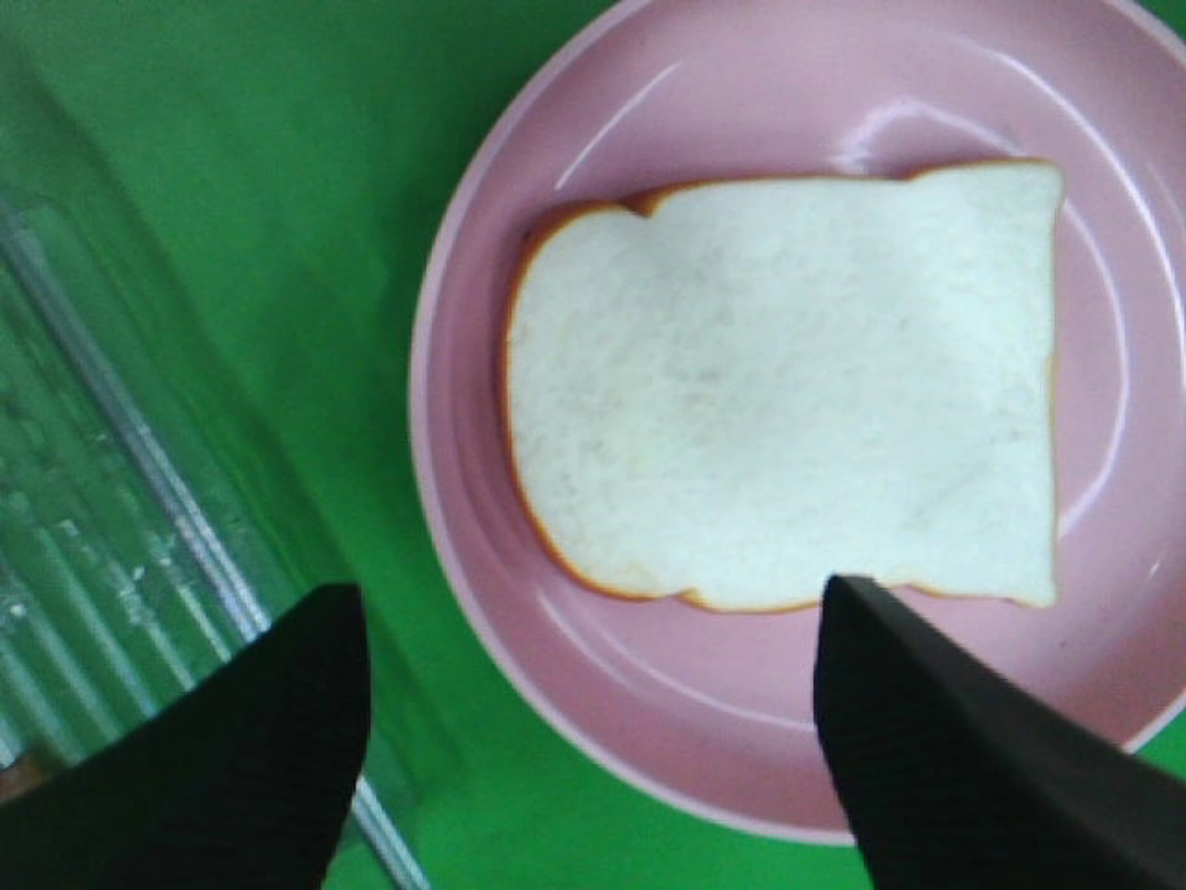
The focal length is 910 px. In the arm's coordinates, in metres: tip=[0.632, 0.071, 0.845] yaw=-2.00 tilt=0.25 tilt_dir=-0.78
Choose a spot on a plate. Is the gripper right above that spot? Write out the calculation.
Plate: pixel (686, 699)
Where the gripper would land: (548, 497)
Gap right in the image ~ 0.034 m
Gap up in the image ~ -0.054 m
Image right, in the arm's axes = (cos(yaw), sin(yaw)) = (cos(-2.00), sin(-2.00)) = (-0.416, -0.909)
Image up, in the arm's axes = (-sin(yaw), cos(yaw)) = (0.909, -0.416)
Move = gap right * image right + gap up * image up = 0.034 * (-0.416, -0.909) + (-0.054) * (0.909, -0.416) = (-0.063, -0.008) m
Target = tip + move = (0.632, 0.071) + (-0.063, -0.008) = (0.569, 0.063) m
Length of the move = sqrt((-0.063)**2 + (-0.008)**2) = 0.064 m
Lined up (within 0.02 m)? 0.064 >= 0.02, so no
